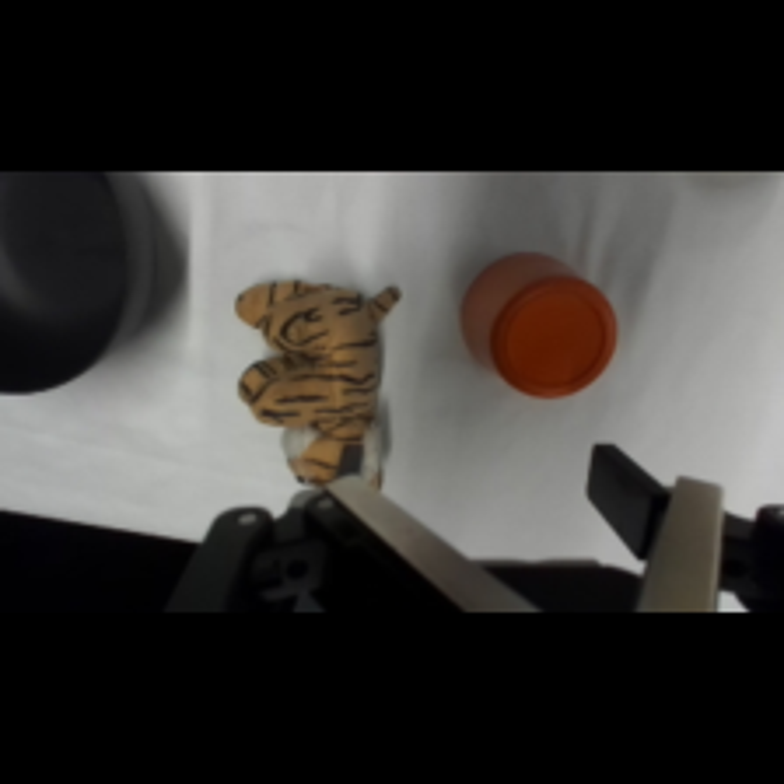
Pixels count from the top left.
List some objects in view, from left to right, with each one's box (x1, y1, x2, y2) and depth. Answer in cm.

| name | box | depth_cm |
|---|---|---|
| black bowl | [0, 172, 154, 396] | 28.3 |
| tiger plush toy | [238, 280, 399, 486] | 23.3 |
| orange plastic cup | [462, 252, 616, 399] | 19.4 |

